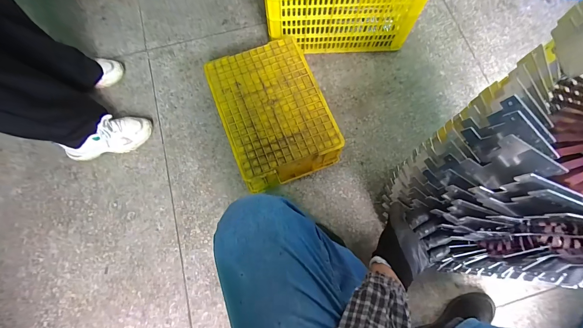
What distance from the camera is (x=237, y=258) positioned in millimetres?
349

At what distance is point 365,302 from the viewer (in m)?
0.387

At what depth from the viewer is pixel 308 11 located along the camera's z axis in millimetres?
760

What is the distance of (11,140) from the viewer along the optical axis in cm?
74.1

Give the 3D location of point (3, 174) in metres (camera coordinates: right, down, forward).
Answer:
(-0.748, 0.028, 0.729)

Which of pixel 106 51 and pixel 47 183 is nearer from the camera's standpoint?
pixel 47 183

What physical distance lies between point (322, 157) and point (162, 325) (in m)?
0.593

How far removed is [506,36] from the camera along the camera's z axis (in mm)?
929

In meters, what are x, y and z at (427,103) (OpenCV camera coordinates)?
(0.428, -0.191, 0.882)

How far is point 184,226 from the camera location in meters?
0.775

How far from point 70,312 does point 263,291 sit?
2.103ft

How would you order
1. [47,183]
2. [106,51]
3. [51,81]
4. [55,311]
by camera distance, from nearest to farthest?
[51,81] < [55,311] < [47,183] < [106,51]

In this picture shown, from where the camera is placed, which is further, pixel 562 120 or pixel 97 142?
pixel 97 142

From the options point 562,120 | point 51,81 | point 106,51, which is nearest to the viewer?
point 562,120

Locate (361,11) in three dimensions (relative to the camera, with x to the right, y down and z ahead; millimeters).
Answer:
(194, -420, 774)

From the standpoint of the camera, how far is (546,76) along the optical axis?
13.30 inches

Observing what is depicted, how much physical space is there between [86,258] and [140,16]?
72.8 centimetres

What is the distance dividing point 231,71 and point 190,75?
0.640 ft

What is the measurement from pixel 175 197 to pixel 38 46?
1.503ft

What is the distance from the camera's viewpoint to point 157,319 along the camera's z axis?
2.291ft

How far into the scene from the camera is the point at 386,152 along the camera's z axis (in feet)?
2.822

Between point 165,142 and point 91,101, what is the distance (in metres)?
0.201

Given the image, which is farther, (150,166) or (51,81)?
(150,166)
